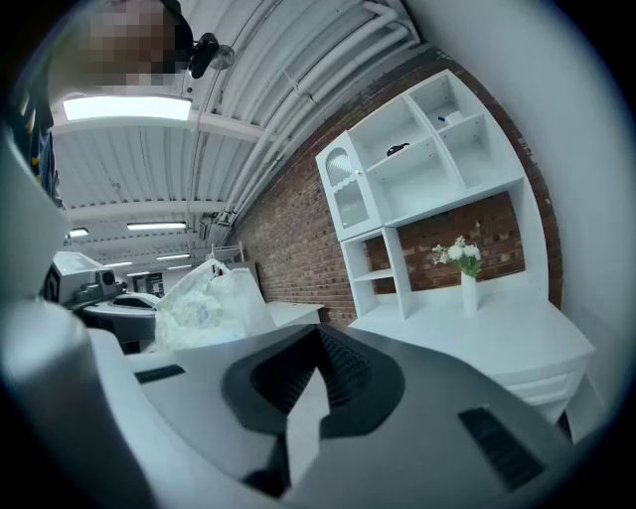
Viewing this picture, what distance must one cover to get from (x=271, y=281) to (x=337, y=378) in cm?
233.5

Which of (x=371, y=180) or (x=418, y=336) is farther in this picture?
(x=371, y=180)

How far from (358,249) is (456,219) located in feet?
2.128

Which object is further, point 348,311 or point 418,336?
point 348,311

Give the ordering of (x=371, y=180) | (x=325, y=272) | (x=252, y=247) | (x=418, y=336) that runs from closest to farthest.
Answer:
1. (x=418, y=336)
2. (x=371, y=180)
3. (x=325, y=272)
4. (x=252, y=247)

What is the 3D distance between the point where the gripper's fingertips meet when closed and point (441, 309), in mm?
887

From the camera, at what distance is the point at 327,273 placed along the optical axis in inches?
56.89

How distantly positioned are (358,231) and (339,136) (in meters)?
0.620

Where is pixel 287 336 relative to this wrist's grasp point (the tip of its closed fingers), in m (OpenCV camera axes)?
(-0.013, 0.003, -0.017)

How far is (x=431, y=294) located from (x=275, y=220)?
189.4 cm

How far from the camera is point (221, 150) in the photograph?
156.9 cm

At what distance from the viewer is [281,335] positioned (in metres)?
0.090

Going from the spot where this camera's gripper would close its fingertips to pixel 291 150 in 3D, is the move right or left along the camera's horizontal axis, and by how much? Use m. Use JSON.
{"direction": "left", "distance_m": 0.305}

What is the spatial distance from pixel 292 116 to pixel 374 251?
62.70 inches

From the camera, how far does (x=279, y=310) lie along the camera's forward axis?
1651 millimetres

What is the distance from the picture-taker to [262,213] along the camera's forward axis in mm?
2253

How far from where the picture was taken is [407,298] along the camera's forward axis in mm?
769

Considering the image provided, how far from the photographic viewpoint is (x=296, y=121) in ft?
3.766

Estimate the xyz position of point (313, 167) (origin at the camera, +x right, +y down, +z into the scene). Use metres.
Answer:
(-0.044, -0.857, 1.424)

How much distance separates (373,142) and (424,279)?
98.9cm

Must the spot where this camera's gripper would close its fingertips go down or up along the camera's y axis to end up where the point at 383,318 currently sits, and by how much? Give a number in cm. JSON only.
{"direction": "down", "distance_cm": 33.6}

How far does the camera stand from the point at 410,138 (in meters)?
0.725

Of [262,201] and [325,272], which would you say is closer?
[325,272]

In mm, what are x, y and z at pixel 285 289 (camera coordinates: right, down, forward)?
(-441, 532, 2002)

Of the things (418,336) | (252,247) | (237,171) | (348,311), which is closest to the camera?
(418,336)

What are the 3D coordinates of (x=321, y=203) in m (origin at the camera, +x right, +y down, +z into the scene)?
(0.035, -0.459, 1.404)

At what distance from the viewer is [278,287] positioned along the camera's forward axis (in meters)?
2.135
